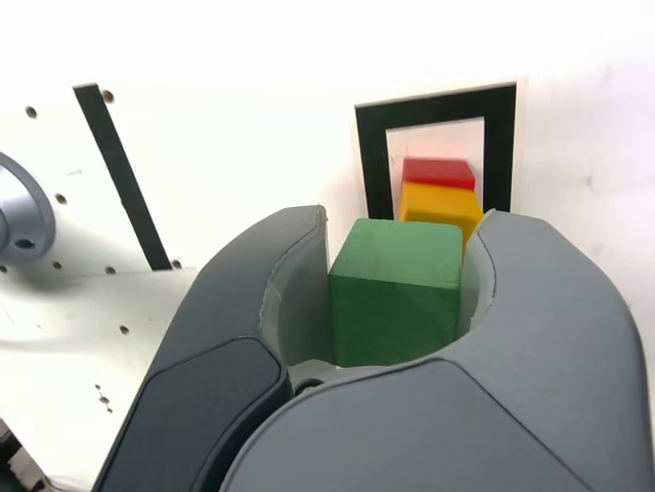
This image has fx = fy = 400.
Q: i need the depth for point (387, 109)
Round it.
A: 25 cm
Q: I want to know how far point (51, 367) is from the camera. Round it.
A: 42 cm
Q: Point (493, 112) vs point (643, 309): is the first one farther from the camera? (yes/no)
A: no
